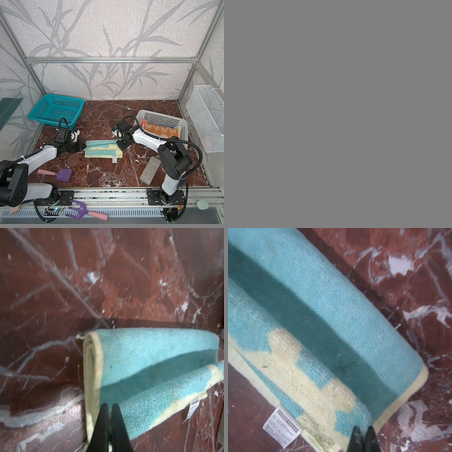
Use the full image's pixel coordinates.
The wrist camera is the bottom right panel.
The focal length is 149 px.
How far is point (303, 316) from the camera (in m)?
0.121
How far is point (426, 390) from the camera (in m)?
0.132
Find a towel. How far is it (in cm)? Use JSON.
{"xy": [293, 317], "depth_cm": 12.0}
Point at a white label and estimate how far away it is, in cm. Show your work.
Position in the image: (281, 428)
Endpoints: (270, 415), (294, 438)
Size in pixels = sqrt((294 - 270)**2 + (438 - 415)**2) = 33 px
Physical size ~ 3.3 cm
Distance = focal length * physical size / size in pixels = 149 * 3.3 / 33 = 14.9 cm
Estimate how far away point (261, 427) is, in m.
0.154
